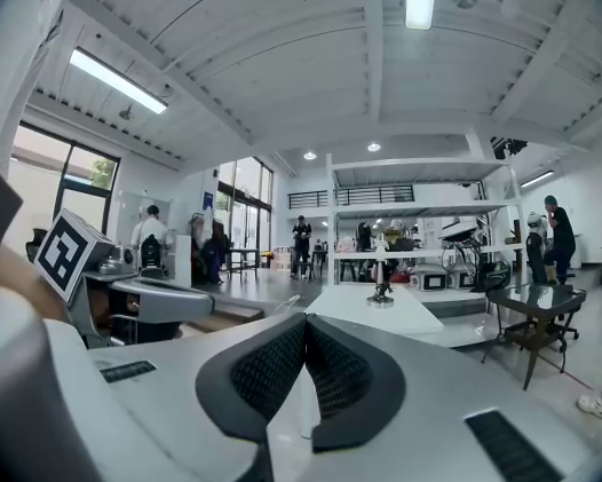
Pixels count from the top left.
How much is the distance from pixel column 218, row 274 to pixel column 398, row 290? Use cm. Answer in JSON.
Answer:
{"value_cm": 347.4}
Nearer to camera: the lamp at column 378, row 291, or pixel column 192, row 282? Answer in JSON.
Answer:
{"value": "lamp at column 378, row 291"}
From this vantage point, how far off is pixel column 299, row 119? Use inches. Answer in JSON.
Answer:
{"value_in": 82.1}
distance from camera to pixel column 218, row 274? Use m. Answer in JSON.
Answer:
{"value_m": 3.520}
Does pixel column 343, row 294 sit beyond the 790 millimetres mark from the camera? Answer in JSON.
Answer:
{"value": true}
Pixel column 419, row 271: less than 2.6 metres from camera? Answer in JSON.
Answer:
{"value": true}
